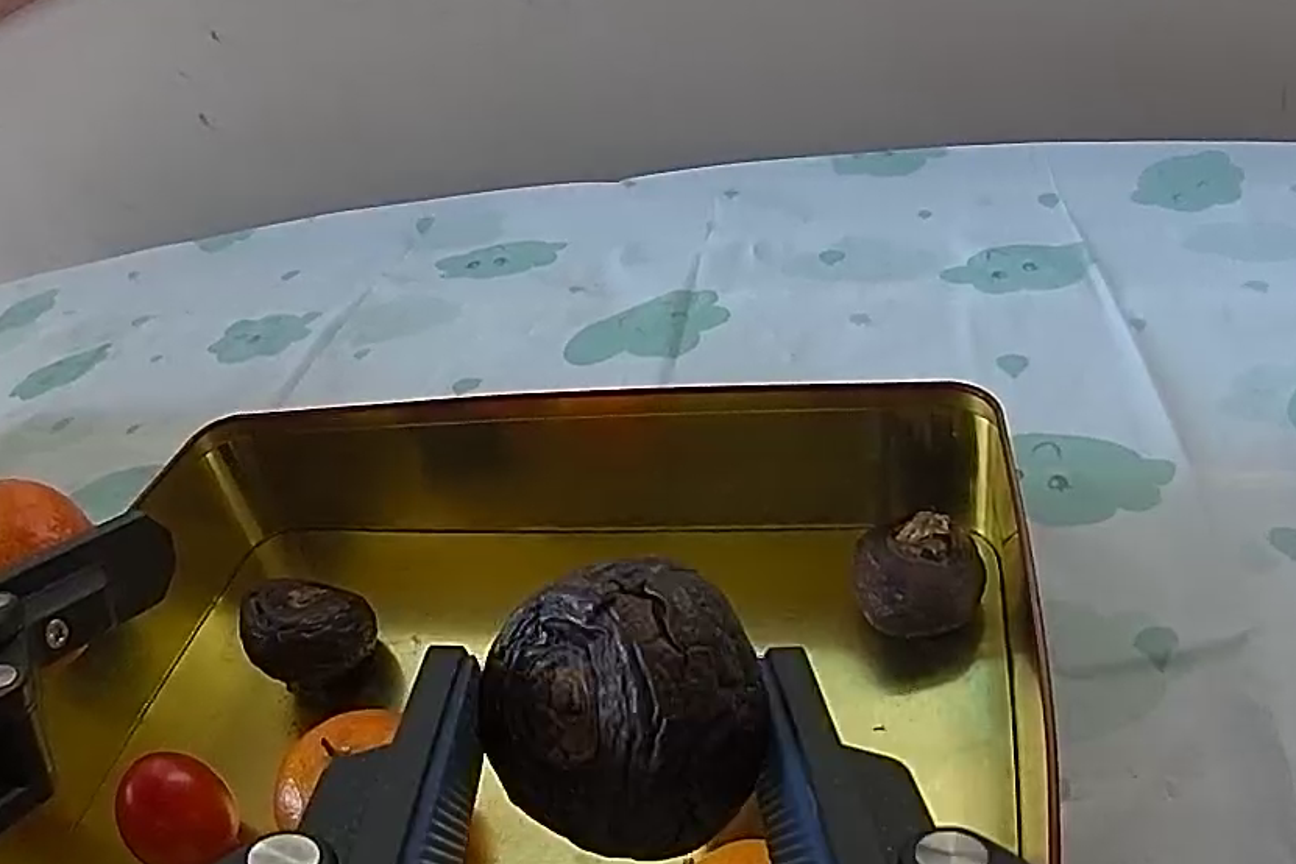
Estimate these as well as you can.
Wiping the photo from its left edge toward its right edge, which gets reached sooner, the dark wrinkled fruit near [311, 635] or the glossy dark fruit near [623, 705]?
Answer: the dark wrinkled fruit
With focus locked on the glossy dark fruit near [623, 705], does the dark wrinkled fruit near [311, 635] sit in front of the focus or behind the focus?
Answer: behind the focus
If I'm facing the camera, should I look to my left or right of the glossy dark fruit near [623, 705] to find the dark wrinkled fruit near [311, 635]?
Answer: right
